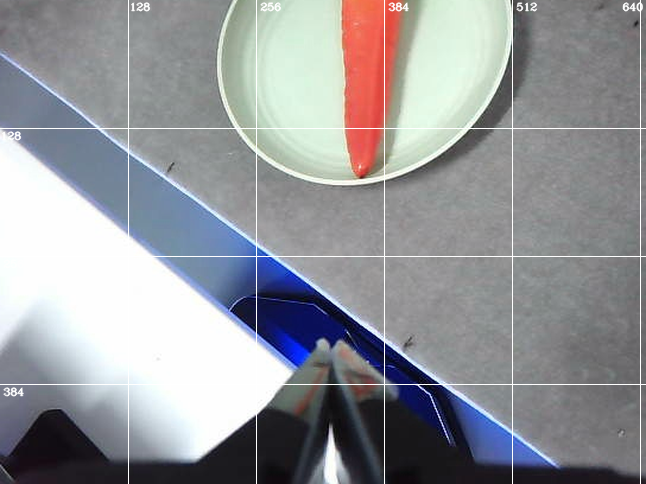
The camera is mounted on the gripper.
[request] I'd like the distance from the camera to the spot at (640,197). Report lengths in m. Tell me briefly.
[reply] Close to 0.316 m.
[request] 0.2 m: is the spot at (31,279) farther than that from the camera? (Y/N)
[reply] Y.
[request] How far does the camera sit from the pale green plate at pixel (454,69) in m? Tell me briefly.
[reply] Approximately 0.360 m.
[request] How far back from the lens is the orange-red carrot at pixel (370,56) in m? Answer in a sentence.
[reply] I'd estimate 0.344 m.
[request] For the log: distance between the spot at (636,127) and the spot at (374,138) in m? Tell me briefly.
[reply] Around 0.158 m.
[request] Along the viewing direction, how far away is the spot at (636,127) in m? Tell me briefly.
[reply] Maybe 0.325 m.
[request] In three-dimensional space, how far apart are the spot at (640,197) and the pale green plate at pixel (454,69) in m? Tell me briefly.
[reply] Around 0.141 m.
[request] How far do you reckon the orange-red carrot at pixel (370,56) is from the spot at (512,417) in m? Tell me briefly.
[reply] Just about 0.238 m.
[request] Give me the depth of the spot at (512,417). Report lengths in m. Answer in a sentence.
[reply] It's 0.310 m away.
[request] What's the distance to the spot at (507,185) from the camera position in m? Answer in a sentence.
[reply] It's roughly 0.339 m from the lens.
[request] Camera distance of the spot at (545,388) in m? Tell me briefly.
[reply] 0.309 m from the camera.
